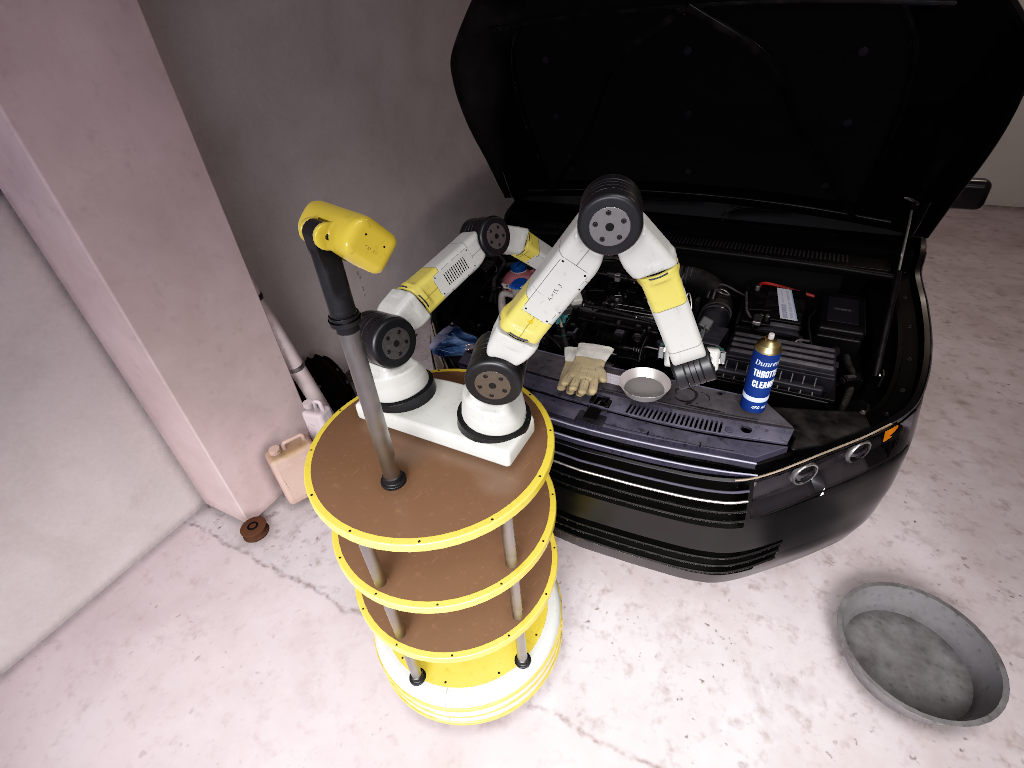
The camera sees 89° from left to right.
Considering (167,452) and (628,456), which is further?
(167,452)

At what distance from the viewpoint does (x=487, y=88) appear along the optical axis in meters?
1.85

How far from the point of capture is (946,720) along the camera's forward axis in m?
1.38

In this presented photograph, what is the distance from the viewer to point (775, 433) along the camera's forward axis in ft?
4.54

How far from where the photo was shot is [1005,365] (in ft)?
8.78

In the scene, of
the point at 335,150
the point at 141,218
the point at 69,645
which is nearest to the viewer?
the point at 141,218

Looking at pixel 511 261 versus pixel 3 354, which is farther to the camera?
pixel 511 261

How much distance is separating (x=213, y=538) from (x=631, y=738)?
175.8 centimetres

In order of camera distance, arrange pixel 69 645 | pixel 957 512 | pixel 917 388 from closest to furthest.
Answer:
1. pixel 917 388
2. pixel 69 645
3. pixel 957 512

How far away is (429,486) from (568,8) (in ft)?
4.70

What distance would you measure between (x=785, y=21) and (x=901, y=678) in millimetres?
1892

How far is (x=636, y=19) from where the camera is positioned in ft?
4.93

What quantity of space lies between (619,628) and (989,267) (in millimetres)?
3716

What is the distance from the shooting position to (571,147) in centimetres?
202.2

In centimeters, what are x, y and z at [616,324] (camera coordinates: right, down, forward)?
(37.7, -21.5, 187.7)

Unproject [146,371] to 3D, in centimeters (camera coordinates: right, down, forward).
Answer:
(-123.3, -4.2, 175.5)

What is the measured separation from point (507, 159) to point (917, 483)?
7.034 ft

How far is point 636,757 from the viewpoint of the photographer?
144.9 cm

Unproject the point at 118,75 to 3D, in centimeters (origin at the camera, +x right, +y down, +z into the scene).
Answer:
(-108.6, -85.1, 143.5)

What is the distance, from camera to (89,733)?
1.60 m

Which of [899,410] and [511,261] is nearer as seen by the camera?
[899,410]

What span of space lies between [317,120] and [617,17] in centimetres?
148.2

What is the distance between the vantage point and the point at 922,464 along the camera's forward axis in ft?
7.22
